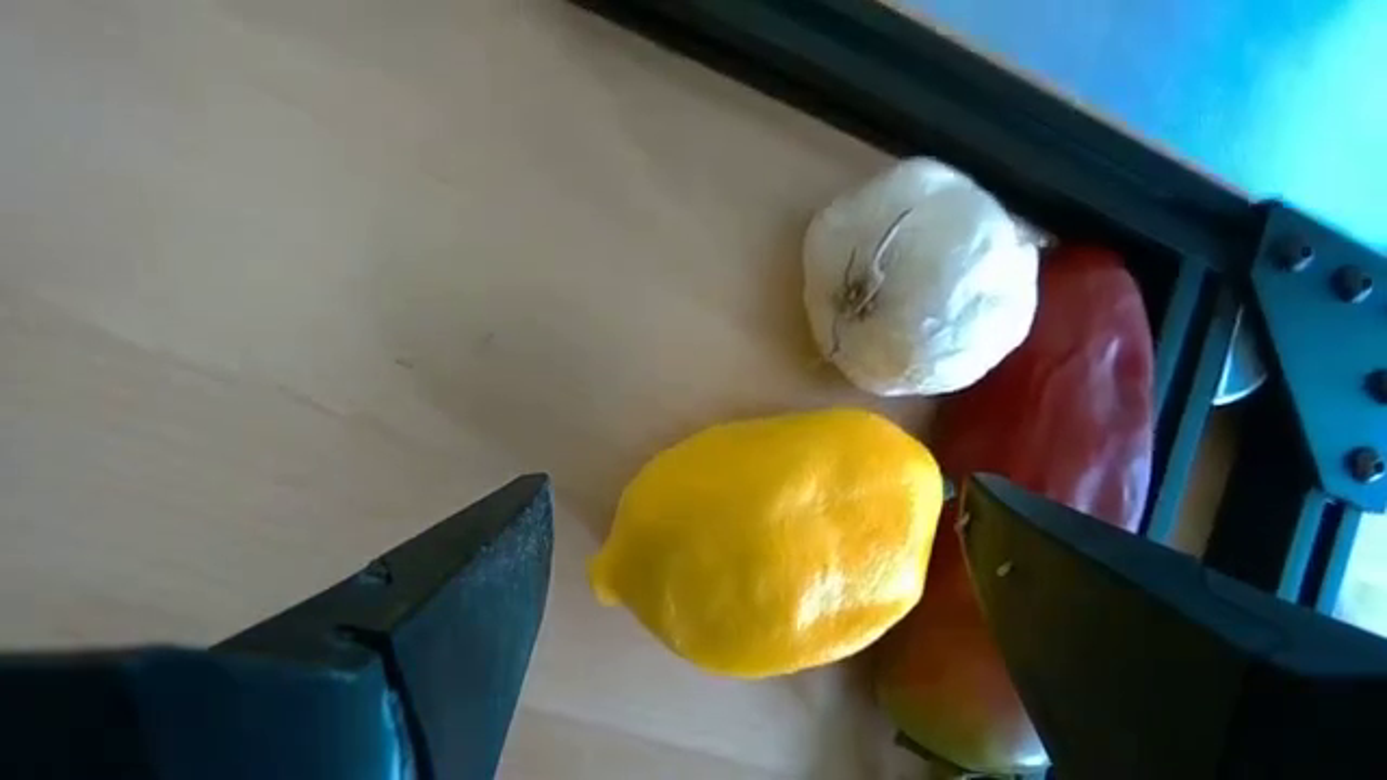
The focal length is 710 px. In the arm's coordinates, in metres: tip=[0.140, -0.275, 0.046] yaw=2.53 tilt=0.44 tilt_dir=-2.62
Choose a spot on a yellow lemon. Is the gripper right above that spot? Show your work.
Yellow lemon: pixel (763, 555)
Spot straight below the gripper: (738, 496)
Gap right in the picture ≈ 0.004 m
Gap up in the picture ≈ -0.009 m
Picture right, in the arm's axes = (cos(yaw), sin(yaw)) = (cos(2.53), sin(2.53)) = (-0.819, 0.574)
Picture up, in the arm's axes = (-sin(yaw), cos(yaw)) = (-0.574, -0.819)
Move = gap right × picture right + gap up × picture up = 0.004 × (-0.819, 0.574) + (-0.009) × (-0.574, -0.819) = (0.002, 0.010) m
Goal = tip + move = (0.140, -0.275) + (0.002, 0.010) = (0.142, -0.265) m
Length of the move = √(0.002² + 0.010²) = 0.010 m
Lined up (within 0.02 m)? 0.010 < 0.02, so yes
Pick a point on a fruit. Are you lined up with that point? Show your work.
Fruit: pixel (1047, 425)
Spot straight below the gripper: (738, 496)
Gap right in the picture ≈ 0.071 m
Gap up in the picture ≈ 0.012 m
Picture right, in the arm's axes = (cos(yaw), sin(yaw)) = (cos(2.53), sin(2.53)) = (-0.819, 0.574)
Picture up, in the arm's axes = (-sin(yaw), cos(yaw)) = (-0.574, -0.819)
Move = gap right × picture right + gap up × picture up = 0.071 × (-0.819, 0.574) + 0.012 × (-0.574, -0.819) = (-0.065, 0.031) m
Goal = tip + move = (0.140, -0.275) + (-0.065, 0.031) = (0.075, -0.244) m
Length of the move = √((-0.065)² + 0.031²) = 0.072 m
Lined up (within 0.02 m)? 0.072 ≥ 0.02, so no
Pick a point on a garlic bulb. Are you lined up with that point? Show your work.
Garlic bulb: pixel (922, 261)
Spot straight below the gripper: (738, 496)
Gap right in the picture ≈ 0.035 m
Gap up in the picture ≈ 0.043 m
Picture right, in the arm's axes = (cos(yaw), sin(yaw)) = (cos(2.53), sin(2.53)) = (-0.819, 0.574)
Picture up, in the arm's axes = (-sin(yaw), cos(yaw)) = (-0.574, -0.819)
Move = gap right × picture right + gap up × picture up = 0.035 × (-0.819, 0.574) + 0.043 × (-0.574, -0.819) = (-0.053, -0.015) m
Goal = tip + move = (0.140, -0.275) + (-0.053, -0.015) = (0.087, -0.290) m
Length of the move = √((-0.053)² + (-0.015)²) = 0.055 m
Lined up (within 0.02 m)? 0.055 ≥ 0.02, so no
